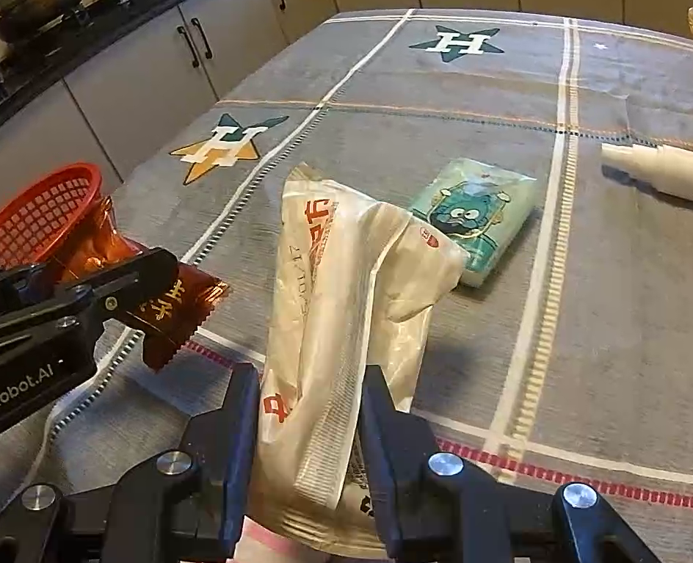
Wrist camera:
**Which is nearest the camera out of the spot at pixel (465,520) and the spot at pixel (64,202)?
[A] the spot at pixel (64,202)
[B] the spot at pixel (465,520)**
[B] the spot at pixel (465,520)

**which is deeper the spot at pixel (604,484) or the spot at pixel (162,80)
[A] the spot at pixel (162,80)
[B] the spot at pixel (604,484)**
[A] the spot at pixel (162,80)

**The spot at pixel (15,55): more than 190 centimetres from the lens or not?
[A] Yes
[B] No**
[B] No

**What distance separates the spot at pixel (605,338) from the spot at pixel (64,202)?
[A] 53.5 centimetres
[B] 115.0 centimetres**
[A] 53.5 centimetres

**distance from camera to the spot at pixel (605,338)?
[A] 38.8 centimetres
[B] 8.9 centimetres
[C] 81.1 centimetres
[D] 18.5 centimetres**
[D] 18.5 centimetres

